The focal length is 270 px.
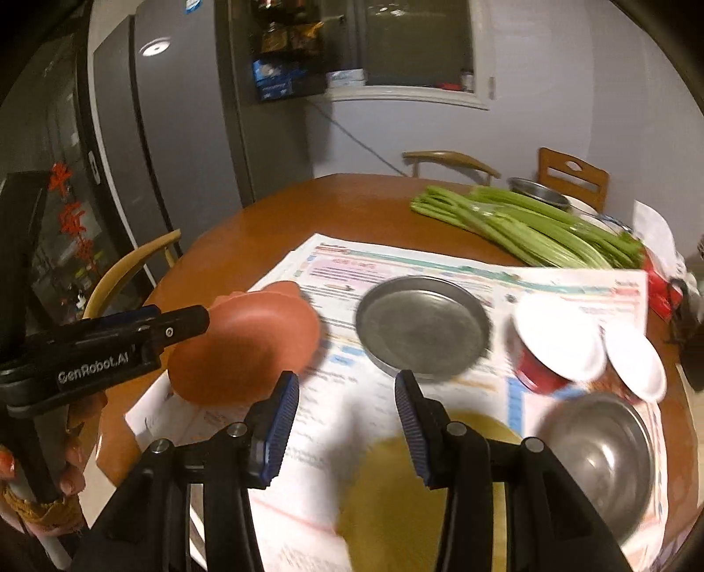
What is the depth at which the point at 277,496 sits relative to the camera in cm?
16.0

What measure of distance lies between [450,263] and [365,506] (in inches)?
12.60

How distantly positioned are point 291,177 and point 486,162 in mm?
990

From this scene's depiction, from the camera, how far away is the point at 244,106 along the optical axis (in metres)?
0.704

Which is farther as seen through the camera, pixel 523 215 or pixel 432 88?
pixel 432 88

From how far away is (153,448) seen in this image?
0.058 meters

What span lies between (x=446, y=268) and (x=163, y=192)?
1.188 metres

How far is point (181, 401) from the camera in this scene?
218mm

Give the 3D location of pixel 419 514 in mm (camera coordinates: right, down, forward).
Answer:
(47, 139, 137)

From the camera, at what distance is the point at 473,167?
3.537ft

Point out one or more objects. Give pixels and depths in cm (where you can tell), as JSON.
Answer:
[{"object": "steel pot", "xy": [537, 189], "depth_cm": 50.5}, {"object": "yellow-green plate", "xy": [405, 497], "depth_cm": 14.6}, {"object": "round steel plate", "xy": [422, 325], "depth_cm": 27.8}, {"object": "steel bowl", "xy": [603, 453]}]

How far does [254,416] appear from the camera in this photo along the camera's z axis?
83 millimetres

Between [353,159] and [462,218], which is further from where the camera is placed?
[353,159]

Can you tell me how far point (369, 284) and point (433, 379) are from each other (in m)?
0.151

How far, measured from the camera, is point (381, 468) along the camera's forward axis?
15.7cm

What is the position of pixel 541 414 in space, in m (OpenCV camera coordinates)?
(0.175, 0.097, 0.186)

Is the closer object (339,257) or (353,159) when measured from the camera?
(339,257)

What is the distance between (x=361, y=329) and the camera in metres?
0.271
